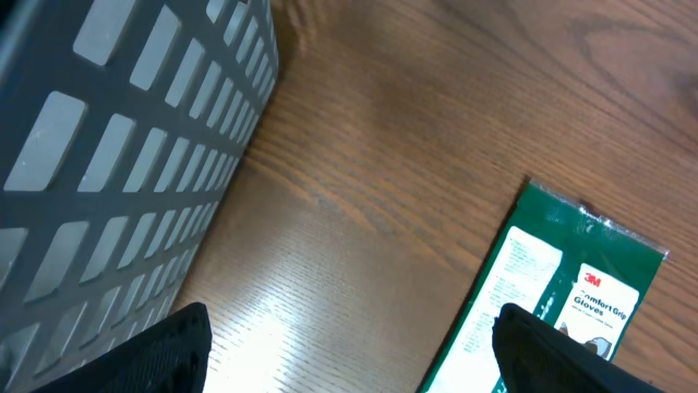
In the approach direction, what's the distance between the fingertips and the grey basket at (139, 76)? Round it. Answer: 4cm
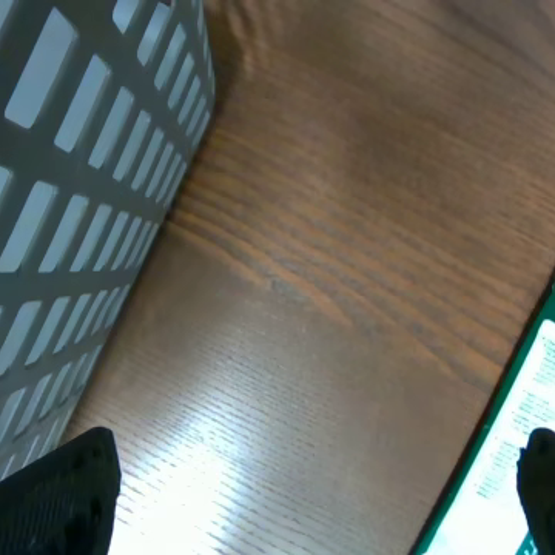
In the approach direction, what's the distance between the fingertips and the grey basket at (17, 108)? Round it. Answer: 4cm
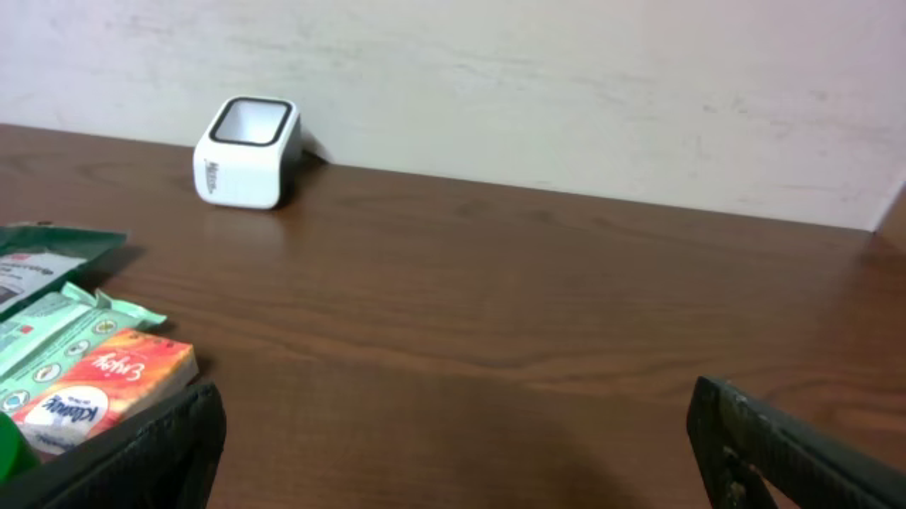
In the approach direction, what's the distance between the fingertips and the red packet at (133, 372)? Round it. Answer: 13cm
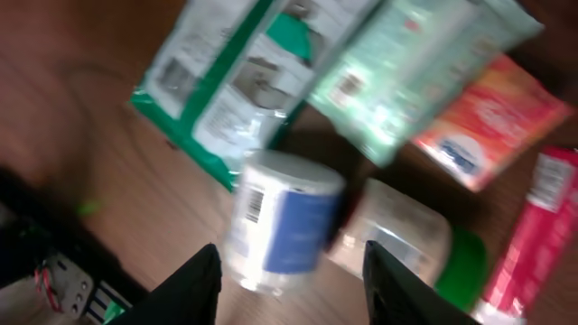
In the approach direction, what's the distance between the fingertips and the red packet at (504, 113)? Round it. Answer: 10cm
